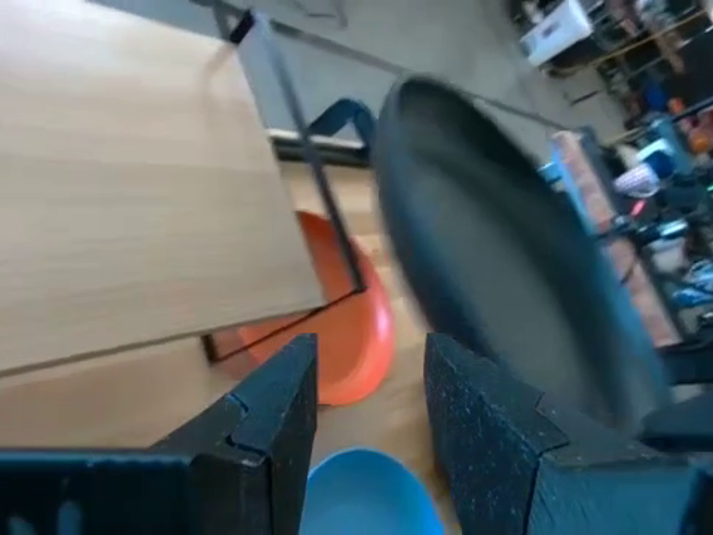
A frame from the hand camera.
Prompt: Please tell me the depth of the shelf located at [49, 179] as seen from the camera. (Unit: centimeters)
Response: 20.8 centimeters

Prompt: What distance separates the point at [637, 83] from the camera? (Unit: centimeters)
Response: 459.7 centimeters

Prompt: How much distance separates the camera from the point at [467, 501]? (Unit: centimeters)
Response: 8.3 centimeters

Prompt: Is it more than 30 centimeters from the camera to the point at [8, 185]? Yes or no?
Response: no

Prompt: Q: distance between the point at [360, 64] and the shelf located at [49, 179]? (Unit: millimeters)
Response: 2596 millimeters

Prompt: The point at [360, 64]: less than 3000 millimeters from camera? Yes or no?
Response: yes

